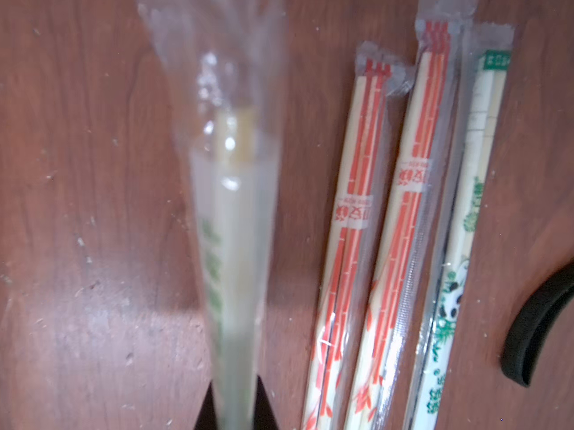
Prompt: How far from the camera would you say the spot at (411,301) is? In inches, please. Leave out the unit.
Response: 5.2

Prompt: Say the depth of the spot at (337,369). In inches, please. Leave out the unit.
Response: 5.1

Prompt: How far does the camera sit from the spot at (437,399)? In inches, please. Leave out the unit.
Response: 5.6

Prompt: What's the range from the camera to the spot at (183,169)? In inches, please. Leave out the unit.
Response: 4.2

